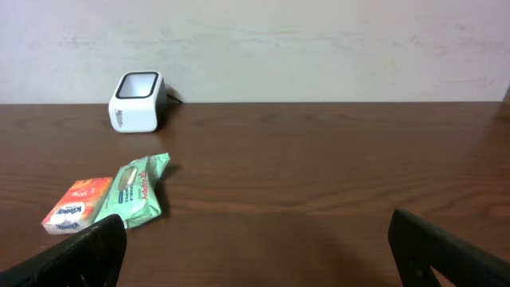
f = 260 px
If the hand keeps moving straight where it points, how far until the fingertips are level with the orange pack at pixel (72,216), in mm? Roughly 148 millimetres.
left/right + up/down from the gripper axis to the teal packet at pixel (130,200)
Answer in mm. To center the teal packet at pixel (130,200) on the tool axis, the gripper moves 139 millimetres to the left and 109 millimetres down.
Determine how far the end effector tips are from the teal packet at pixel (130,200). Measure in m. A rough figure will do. About 0.24 metres from the teal packet at pixel (130,200).
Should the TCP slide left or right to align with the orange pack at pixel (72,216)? The answer is left.
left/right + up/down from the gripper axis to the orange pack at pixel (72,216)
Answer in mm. The in-plane displacement from the gripper axis to the orange pack at pixel (72,216) amounts to 198 millimetres to the left and 119 millimetres down.
